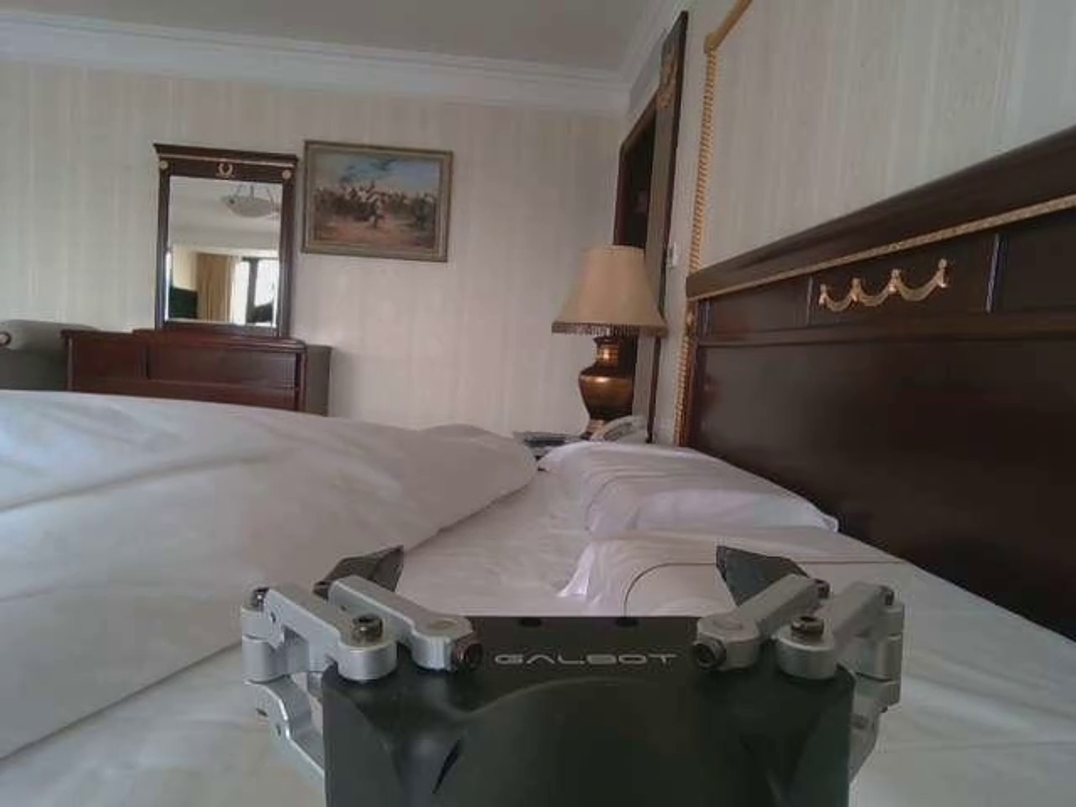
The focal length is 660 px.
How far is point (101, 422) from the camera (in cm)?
68.7
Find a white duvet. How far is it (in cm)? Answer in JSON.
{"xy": [147, 511], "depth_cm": 65.7}
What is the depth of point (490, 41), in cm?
339.3
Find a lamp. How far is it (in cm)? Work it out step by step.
Pixel: (611, 306)
Edge pixels: (585, 252), (632, 401)
Apparent span = sqrt((632 - 585)^2 + (401 - 252)^2) = 156 px
Physical span: about 59.0 cm
Depth = focal length * physical span / apparent span = 660 * 59.0 / 156 = 249.6 cm
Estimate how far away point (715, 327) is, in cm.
184.5
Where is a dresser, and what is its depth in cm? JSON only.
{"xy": [192, 365], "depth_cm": 319.9}
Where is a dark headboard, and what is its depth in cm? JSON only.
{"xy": [917, 411], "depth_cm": 97.2}
